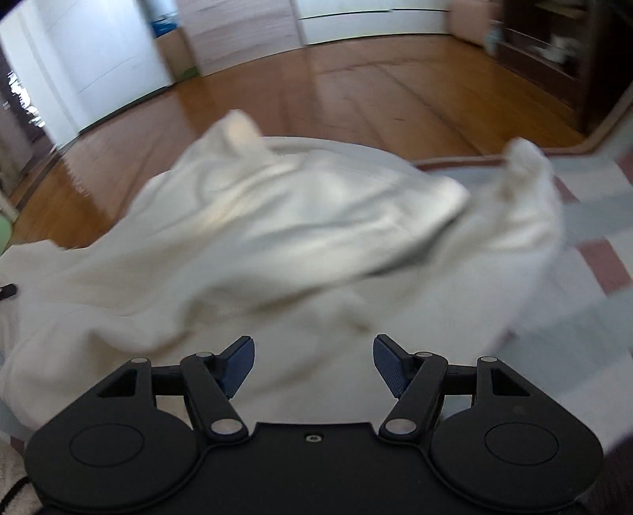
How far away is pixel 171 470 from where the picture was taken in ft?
0.14

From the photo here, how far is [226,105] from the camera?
657 millimetres

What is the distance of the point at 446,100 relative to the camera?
1.722 ft

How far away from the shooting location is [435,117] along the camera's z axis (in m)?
0.48

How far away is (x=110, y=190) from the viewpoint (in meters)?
0.51

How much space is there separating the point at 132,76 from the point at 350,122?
1181 millimetres

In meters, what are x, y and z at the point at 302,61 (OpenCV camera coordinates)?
(-0.035, -0.751, 0.829)

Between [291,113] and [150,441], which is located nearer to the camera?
[150,441]

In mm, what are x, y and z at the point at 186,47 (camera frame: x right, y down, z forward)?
(-539, -981, 886)

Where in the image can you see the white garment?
[301, 222]

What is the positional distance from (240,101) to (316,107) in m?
0.25

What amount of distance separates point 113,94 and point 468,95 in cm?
148.6

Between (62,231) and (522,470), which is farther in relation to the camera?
(62,231)

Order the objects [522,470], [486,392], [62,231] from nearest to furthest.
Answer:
1. [522,470]
2. [486,392]
3. [62,231]

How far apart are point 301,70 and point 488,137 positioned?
628mm

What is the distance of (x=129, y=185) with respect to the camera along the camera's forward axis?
0.50 m

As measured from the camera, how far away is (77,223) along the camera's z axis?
469mm

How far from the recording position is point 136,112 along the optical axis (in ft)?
2.86
